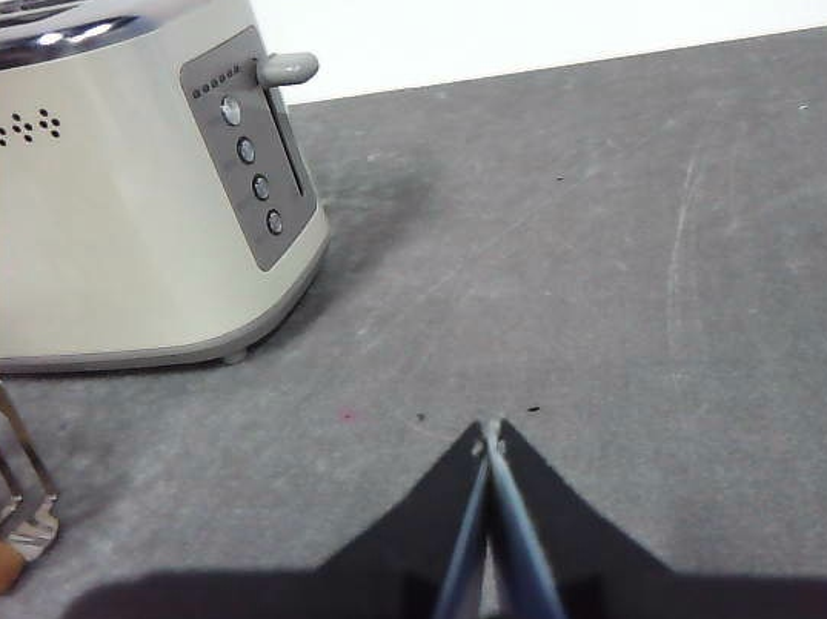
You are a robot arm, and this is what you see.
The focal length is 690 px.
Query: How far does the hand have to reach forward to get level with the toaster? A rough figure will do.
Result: 215 mm
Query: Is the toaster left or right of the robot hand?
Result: left
